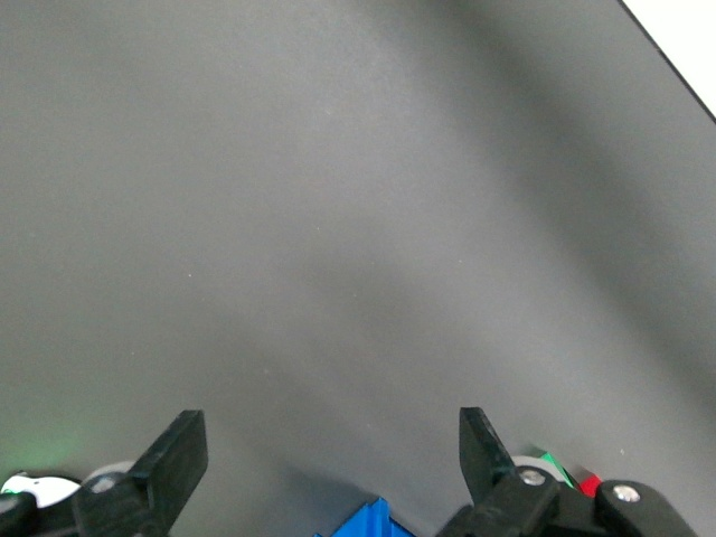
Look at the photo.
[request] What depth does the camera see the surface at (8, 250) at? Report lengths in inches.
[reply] 21.7
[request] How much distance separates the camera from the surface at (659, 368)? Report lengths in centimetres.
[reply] 54.3
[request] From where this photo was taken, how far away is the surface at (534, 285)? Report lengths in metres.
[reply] 0.526
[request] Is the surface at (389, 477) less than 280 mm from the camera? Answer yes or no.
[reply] No.
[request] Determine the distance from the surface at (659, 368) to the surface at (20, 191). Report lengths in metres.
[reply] 0.831
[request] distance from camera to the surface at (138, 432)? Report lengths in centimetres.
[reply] 60.9
